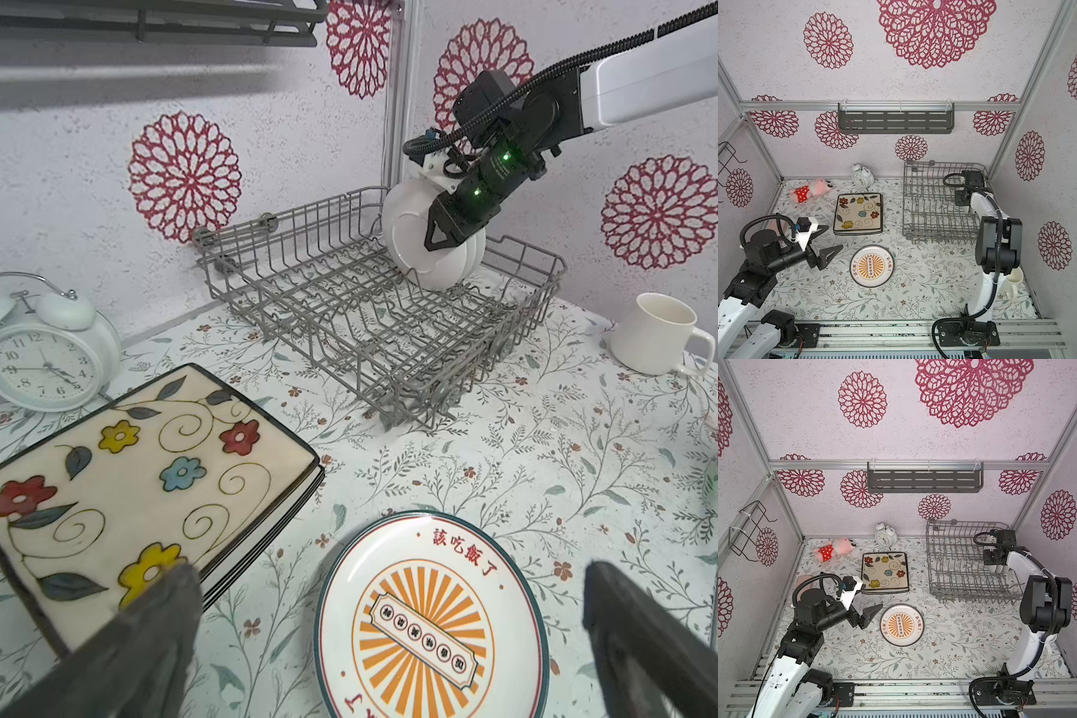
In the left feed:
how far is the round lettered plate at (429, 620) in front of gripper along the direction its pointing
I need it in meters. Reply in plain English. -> Only counting the approach direction, the round lettered plate at (429, 620) is forward of the fingertip plane by 0.140 m.
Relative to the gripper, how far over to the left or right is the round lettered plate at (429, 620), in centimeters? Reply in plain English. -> The horizontal offset in the image from the tool tip to the round lettered plate at (429, 620) is 2.9 cm to the right.
